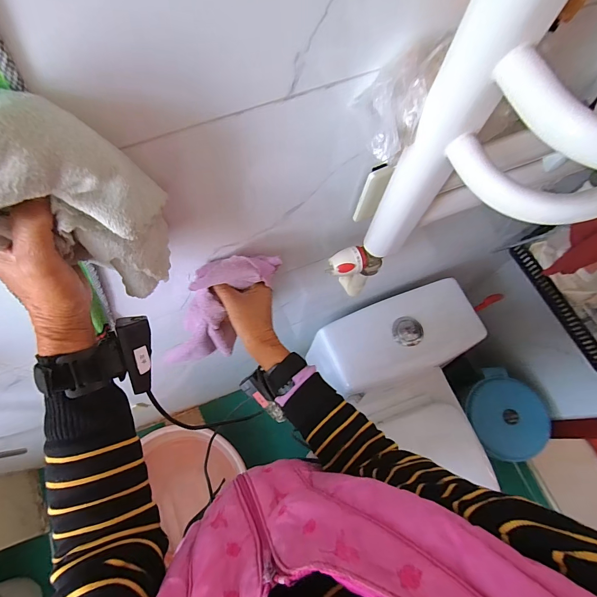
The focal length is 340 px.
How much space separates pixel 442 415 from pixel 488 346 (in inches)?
16.27

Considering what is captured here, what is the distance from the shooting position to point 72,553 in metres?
0.23

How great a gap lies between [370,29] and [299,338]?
0.82 m

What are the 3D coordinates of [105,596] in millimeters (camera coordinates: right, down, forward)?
(-139, 215, 214)

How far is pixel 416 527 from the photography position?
0.661ft

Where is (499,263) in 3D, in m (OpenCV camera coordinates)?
(0.572, -0.089, 1.077)

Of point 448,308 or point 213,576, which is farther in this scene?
point 448,308

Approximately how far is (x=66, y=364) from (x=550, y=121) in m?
0.36

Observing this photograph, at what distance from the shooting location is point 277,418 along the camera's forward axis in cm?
43.4

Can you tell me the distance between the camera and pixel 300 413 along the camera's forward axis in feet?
1.41

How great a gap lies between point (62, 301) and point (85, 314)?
2.7 centimetres

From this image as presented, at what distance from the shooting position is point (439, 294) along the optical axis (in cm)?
88.2

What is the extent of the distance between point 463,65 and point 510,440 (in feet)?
3.73

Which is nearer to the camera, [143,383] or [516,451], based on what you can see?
[143,383]

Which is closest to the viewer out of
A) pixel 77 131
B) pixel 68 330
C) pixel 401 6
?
pixel 77 131

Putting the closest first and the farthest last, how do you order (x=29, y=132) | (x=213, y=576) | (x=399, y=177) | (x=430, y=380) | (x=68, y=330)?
(x=29, y=132) < (x=213, y=576) < (x=68, y=330) < (x=399, y=177) < (x=430, y=380)

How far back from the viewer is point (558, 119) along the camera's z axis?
22.7cm

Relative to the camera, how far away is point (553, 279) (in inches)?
32.88

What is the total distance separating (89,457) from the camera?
0.26 metres

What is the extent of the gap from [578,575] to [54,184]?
33.1 cm

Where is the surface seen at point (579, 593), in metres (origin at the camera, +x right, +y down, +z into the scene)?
(0.123, 0.132, 0.154)

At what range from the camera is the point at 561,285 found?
829 mm

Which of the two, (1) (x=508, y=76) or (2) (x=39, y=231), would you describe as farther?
(1) (x=508, y=76)
